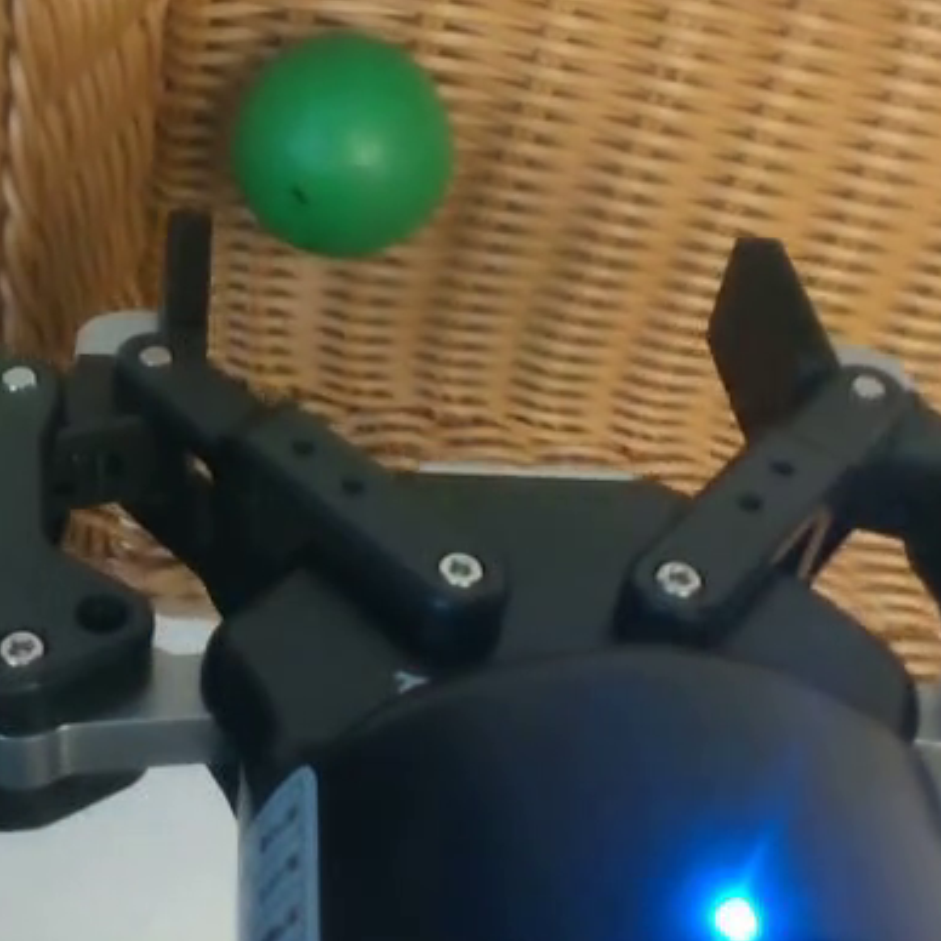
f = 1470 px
The green ball at [340, 141] width?

42 mm.

What's the range from the camera to the wicker basket at [685, 49]?

304 mm.

